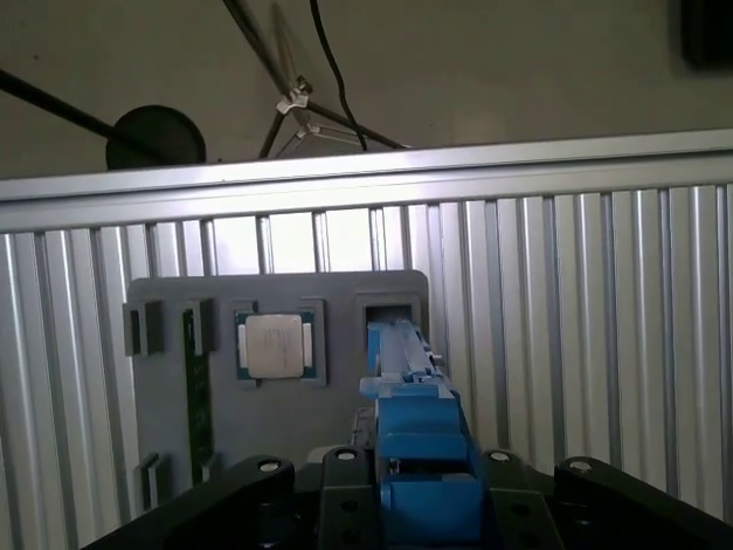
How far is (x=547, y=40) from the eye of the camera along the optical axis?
3.654 ft

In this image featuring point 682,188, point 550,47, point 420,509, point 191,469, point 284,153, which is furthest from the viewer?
point 550,47

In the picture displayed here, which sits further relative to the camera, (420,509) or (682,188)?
(682,188)

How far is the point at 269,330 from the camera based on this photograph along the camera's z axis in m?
0.30

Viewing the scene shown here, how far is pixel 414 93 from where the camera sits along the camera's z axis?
1.12 meters

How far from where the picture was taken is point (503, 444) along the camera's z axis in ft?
1.06

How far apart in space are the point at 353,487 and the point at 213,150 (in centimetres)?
115.8

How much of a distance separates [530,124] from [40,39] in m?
1.22

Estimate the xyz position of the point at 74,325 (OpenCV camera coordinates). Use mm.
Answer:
(-209, 36, 325)

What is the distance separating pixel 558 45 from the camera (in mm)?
1114

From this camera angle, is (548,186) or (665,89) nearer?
(548,186)

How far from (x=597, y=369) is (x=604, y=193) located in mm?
123

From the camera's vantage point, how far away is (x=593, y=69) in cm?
111.6

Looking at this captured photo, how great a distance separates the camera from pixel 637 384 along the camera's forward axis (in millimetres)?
320

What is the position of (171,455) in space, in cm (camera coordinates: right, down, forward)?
(-13.7, 12.7, 31.9)

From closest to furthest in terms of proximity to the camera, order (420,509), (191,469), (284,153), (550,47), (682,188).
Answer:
(420,509)
(191,469)
(682,188)
(284,153)
(550,47)

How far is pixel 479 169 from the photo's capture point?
1.039 ft

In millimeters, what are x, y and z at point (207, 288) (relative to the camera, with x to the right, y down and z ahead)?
(-109, 9, 315)

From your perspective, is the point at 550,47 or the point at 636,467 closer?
the point at 636,467

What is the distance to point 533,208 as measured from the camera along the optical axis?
0.32 meters

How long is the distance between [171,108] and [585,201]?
3.525ft

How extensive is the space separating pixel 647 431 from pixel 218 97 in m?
1.12

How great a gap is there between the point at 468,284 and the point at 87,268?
0.883 ft
